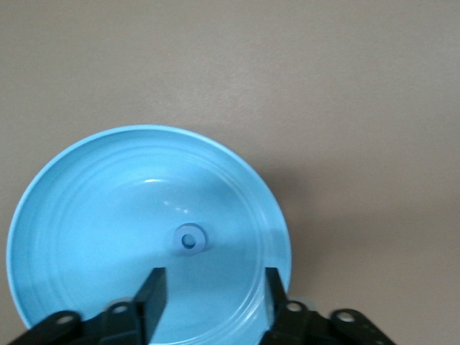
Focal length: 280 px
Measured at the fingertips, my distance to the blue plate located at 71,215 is 4.7 inches.
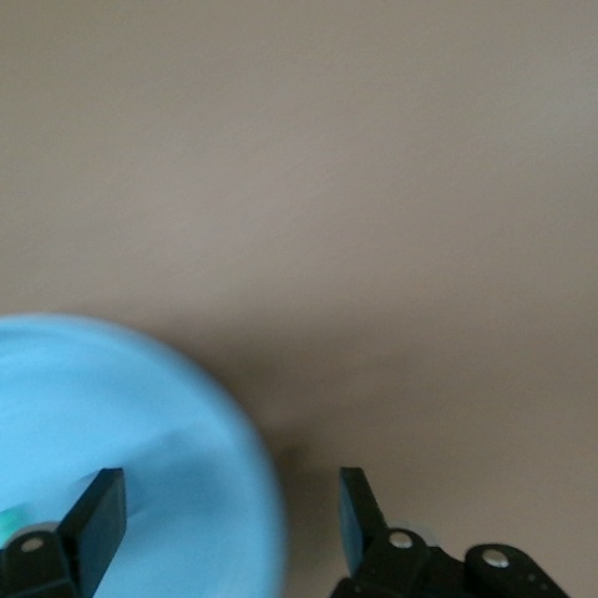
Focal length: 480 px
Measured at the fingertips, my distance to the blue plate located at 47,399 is 3.8 inches.
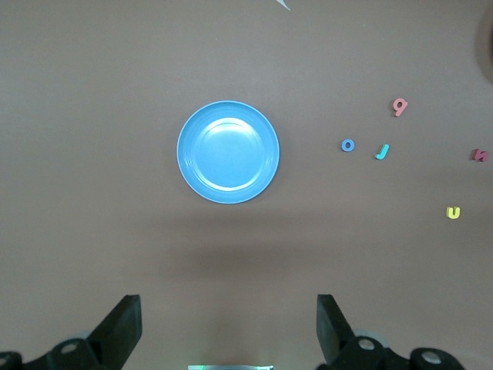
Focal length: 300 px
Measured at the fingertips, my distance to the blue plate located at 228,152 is 17.6 inches.
